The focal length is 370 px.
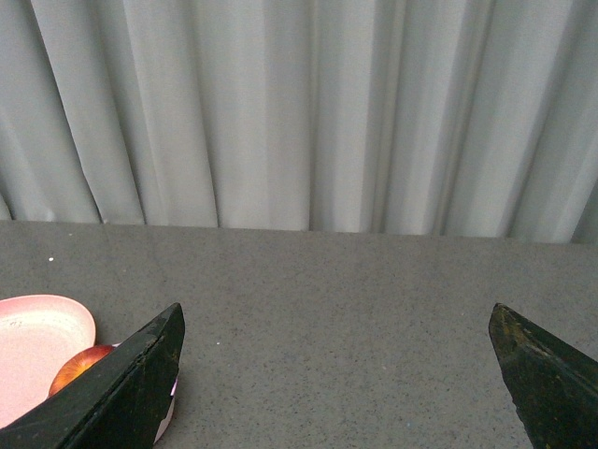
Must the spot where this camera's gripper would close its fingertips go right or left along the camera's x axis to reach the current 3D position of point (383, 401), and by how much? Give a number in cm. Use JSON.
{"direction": "right", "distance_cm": 8.2}

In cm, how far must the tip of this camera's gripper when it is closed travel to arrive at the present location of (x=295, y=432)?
31.9

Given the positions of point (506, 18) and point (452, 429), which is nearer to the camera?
point (452, 429)

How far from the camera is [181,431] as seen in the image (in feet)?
1.198

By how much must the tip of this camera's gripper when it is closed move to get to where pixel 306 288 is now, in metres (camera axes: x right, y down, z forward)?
(0.003, 0.065, 0.452)

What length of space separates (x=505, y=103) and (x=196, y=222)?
0.564 m

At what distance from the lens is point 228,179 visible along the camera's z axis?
0.662 metres

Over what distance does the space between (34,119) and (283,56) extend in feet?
1.354

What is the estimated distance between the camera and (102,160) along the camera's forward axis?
2.040ft

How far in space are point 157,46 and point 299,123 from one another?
23.3 centimetres

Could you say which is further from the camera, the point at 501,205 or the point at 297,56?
the point at 501,205

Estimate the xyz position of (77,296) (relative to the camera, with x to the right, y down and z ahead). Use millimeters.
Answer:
(-324, 99, 538)

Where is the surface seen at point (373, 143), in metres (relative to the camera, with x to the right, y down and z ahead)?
(0.122, -0.142, 0.616)

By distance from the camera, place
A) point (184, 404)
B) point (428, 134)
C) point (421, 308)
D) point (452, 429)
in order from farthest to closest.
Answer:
point (428, 134)
point (421, 308)
point (184, 404)
point (452, 429)

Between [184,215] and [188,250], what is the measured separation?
0.281 ft

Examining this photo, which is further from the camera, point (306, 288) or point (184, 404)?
point (306, 288)

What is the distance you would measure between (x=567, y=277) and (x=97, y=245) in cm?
77.7

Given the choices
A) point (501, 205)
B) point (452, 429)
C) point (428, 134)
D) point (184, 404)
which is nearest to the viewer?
point (452, 429)

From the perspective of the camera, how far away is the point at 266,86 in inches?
21.98

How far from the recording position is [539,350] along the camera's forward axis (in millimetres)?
80

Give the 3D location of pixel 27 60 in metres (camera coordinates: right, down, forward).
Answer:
(-0.403, -0.250, 0.547)

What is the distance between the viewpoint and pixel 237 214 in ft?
2.293

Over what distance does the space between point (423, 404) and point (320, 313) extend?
17.0 cm

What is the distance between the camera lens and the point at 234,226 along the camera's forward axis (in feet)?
2.345

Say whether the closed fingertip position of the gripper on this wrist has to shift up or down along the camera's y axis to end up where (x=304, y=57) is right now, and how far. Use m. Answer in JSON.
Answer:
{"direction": "up", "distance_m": 0.278}

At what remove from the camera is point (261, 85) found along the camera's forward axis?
560mm

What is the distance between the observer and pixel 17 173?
664 mm
